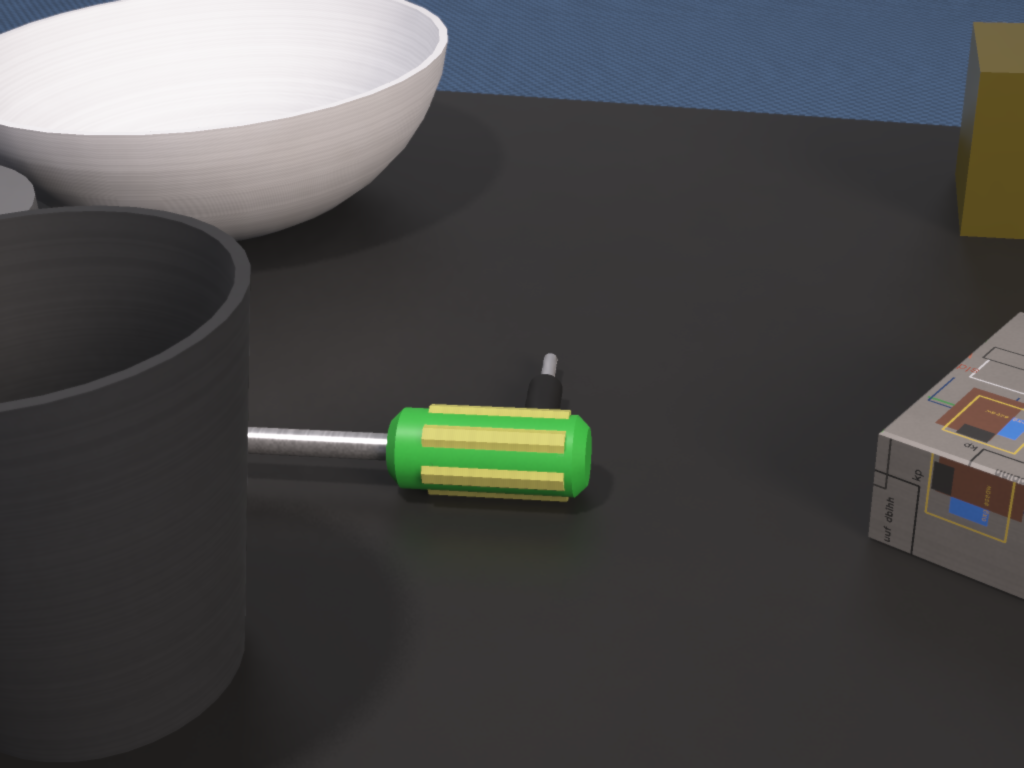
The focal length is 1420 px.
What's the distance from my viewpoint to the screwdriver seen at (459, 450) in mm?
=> 357
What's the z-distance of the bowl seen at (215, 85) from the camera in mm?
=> 601
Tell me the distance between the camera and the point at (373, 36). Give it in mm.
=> 582
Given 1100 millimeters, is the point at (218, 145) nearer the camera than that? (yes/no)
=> Yes
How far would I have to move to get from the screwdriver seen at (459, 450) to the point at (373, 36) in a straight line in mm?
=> 279
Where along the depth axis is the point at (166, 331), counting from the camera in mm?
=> 315
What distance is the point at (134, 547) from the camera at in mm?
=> 265
